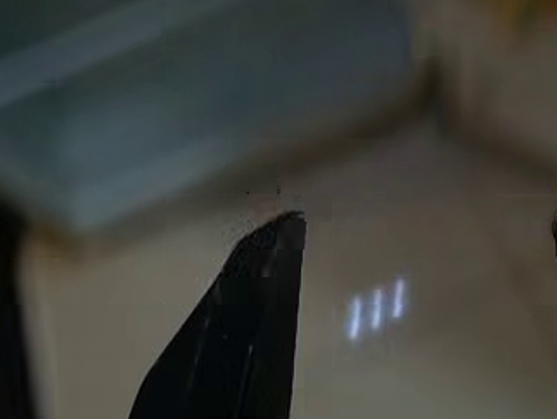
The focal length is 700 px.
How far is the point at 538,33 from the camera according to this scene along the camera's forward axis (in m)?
0.360

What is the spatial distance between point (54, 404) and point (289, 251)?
70.5 centimetres

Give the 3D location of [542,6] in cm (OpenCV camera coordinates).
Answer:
(14.0, -10.9, 34.3)

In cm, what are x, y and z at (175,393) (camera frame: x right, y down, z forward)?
(-1.0, 1.9, 7.4)

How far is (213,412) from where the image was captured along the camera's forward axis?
0.234 ft

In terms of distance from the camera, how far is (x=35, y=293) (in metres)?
0.814

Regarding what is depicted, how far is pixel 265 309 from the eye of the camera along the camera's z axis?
83 millimetres

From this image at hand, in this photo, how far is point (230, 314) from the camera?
0.081 meters

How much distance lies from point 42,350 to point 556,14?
2.088 feet

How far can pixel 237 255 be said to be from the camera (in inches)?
3.65

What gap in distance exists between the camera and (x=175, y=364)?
7.8cm

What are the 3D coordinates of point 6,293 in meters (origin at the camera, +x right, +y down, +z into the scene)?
(-0.300, 0.092, 0.824)

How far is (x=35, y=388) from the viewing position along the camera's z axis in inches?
29.73

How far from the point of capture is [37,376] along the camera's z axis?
76.2cm
